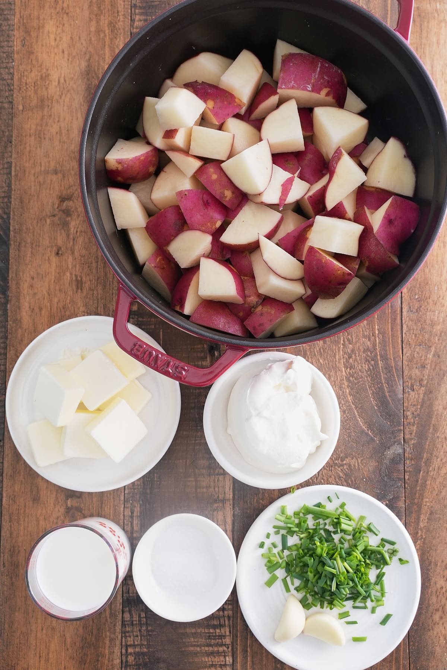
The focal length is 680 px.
**Compute the depth of the sliced butter pat at x=117, y=429 in camera coordinates. [centimetres]**
54.2 cm

**How far off is the white bowl of sour cream from whoever took this picture in centimetres?**
52.5 cm

**Range to the white round plate at x=149, y=414 in centimetres?**
56.6 cm

